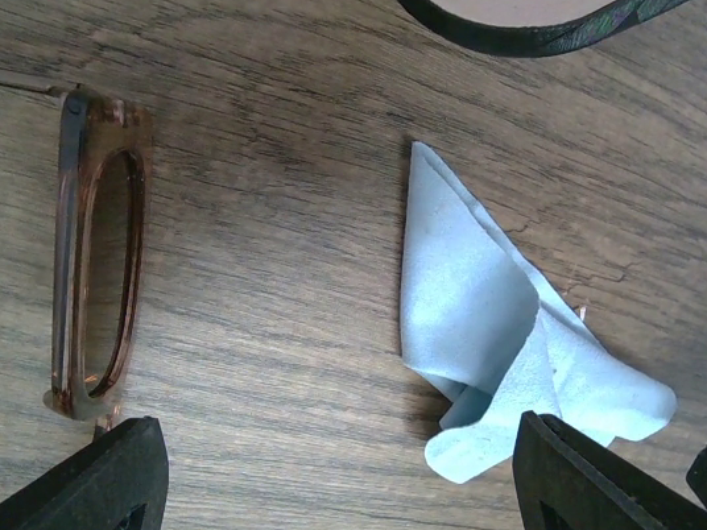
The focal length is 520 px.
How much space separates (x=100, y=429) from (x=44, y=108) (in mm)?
79

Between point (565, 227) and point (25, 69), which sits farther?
point (565, 227)

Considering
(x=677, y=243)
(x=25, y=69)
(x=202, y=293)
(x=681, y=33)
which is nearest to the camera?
(x=25, y=69)

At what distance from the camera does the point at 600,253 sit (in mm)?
171

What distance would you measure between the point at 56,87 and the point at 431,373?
0.120m

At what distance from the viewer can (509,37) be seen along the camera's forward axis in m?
0.093

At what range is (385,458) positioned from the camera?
166 millimetres

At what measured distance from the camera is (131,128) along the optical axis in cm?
10.2

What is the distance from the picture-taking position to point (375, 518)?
0.562 ft

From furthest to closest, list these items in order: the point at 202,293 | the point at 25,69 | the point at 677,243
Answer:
1. the point at 677,243
2. the point at 202,293
3. the point at 25,69

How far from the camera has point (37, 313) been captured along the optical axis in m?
0.122

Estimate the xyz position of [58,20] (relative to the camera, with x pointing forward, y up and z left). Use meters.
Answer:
(0.108, 0.053, 0.064)

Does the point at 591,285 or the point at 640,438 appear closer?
the point at 591,285

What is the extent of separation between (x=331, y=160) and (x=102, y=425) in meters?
0.090

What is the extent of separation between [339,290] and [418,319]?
24mm

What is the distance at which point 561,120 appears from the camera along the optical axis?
0.153 metres

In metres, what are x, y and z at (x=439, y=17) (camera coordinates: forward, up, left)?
(0.098, 0.047, -0.016)

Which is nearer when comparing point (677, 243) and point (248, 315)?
point (248, 315)

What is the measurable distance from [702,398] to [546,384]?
0.359ft

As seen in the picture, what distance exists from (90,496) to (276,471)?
0.308 ft

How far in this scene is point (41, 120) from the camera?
112mm

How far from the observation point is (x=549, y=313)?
16.6cm

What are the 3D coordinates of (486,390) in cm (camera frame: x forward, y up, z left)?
(14.9, -3.6, -3.8)
